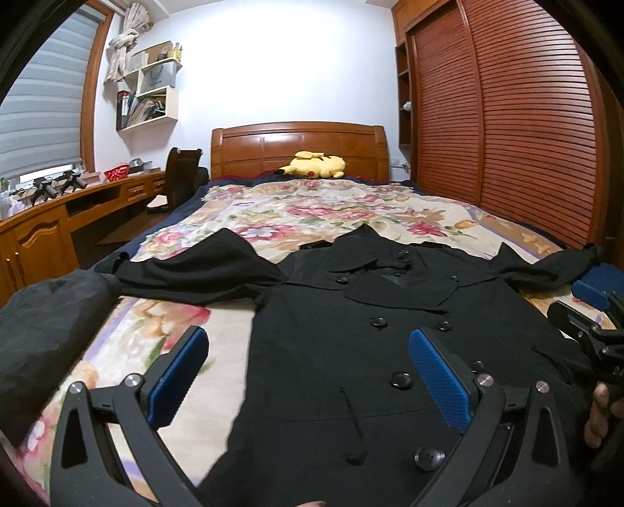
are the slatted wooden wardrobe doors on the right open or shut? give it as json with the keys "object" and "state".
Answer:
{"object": "wardrobe doors", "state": "shut"}
Are the camera and the black coat seen at 351,343 less than 20 inches apart? (Y/N)
Answer:
Y.
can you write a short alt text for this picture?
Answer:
a bedroom seen from a gripper camera, with a dark garment laid out on a floral bedspread.
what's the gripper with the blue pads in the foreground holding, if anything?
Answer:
nothing, its jaws are open
Looking at this photo, what's the depth of pixel 238,165, in inches? No need to be exact. Reply in plain English.
Answer:
The estimated depth of pixel 238,165 from the camera is 69 inches.
